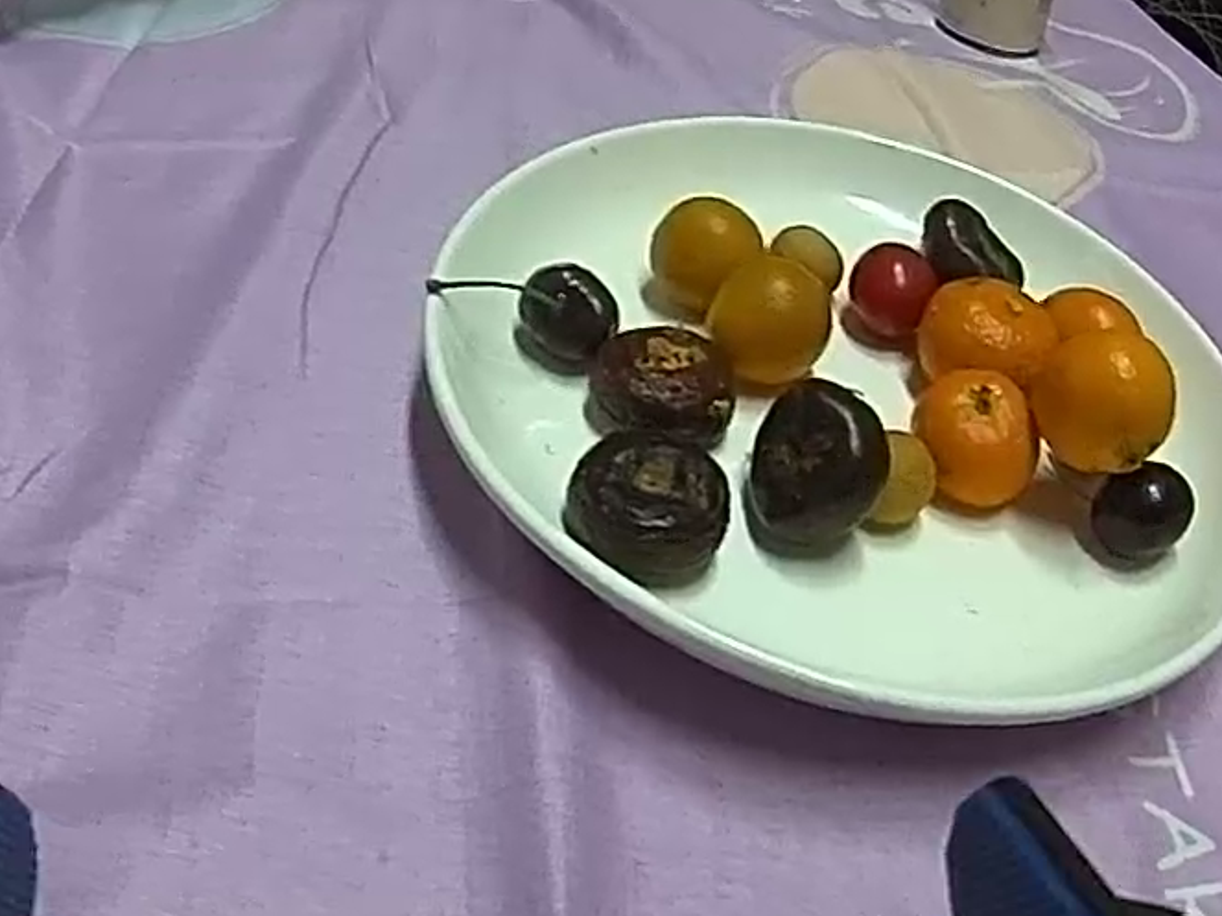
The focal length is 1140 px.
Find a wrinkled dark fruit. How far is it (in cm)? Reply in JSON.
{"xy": [655, 378], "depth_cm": 29.8}
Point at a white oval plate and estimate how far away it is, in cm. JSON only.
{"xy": [963, 618], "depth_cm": 27.1}
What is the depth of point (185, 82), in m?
0.484
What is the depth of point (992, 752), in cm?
24.9
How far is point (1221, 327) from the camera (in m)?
0.373
